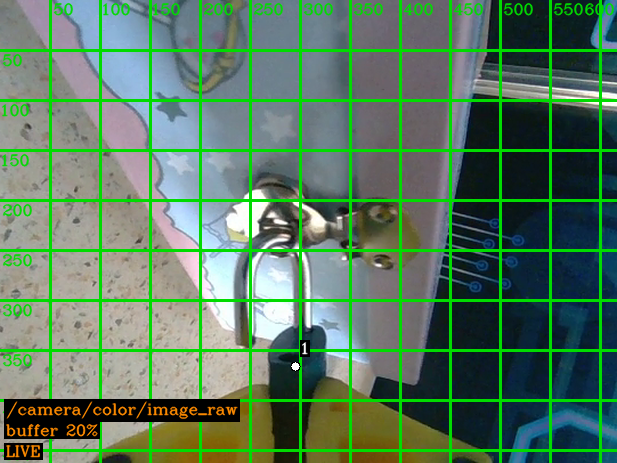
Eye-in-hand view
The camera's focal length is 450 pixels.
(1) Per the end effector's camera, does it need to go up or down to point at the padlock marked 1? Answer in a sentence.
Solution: From the wrist cam's viewpoint, getting the tool on the padlock marked 1 means going up.
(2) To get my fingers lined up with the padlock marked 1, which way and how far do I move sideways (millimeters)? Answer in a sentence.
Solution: I need to move sideways to line up with the padlock marked 1, and the move is 1 millimetre to the right.
